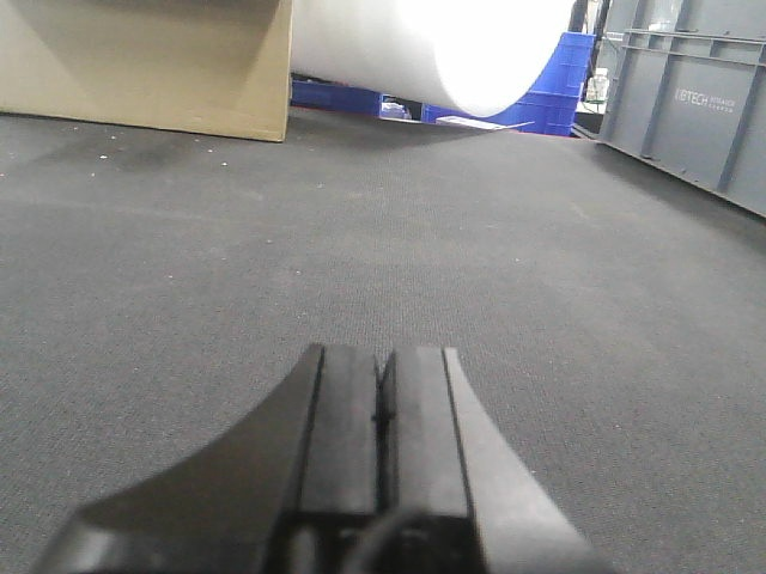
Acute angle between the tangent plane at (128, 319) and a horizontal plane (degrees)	0°
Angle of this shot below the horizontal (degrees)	25°
